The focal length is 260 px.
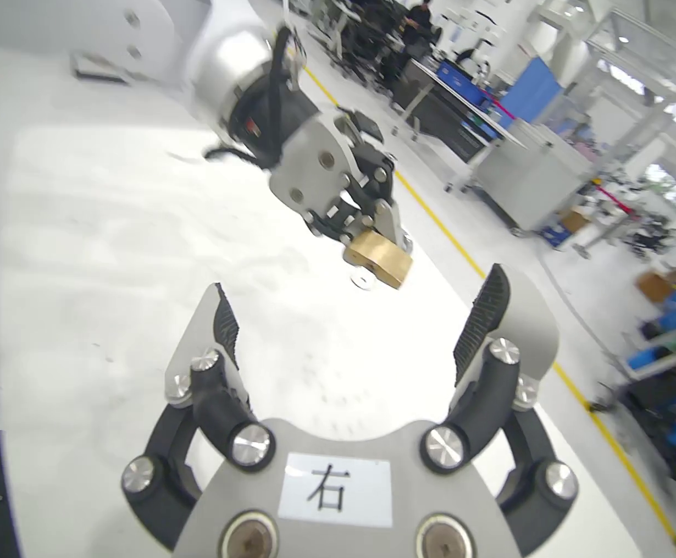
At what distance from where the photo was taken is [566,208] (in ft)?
8.87

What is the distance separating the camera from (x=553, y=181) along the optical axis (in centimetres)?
245.8

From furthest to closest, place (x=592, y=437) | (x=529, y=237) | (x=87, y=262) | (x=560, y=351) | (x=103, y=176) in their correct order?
(x=529, y=237) → (x=560, y=351) → (x=592, y=437) → (x=103, y=176) → (x=87, y=262)

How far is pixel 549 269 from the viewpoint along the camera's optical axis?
266.8 centimetres

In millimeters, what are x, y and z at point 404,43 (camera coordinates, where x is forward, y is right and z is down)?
(3568, 1003, -3512)

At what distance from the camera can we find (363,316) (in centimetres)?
37.9

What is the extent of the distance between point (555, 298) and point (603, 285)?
165.0 centimetres

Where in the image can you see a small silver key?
[365,279]

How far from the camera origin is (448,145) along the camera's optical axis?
278.3 centimetres

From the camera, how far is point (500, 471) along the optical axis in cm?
32.0

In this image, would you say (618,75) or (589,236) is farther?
(589,236)

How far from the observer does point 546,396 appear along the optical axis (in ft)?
5.00

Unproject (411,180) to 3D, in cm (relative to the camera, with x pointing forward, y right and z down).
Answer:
(253.2, 75.6, -98.1)

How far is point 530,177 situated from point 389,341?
10.490ft

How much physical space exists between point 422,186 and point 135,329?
107.41 inches

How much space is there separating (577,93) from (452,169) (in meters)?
1.37

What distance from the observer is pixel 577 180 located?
230.1 centimetres

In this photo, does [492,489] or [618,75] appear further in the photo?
[618,75]
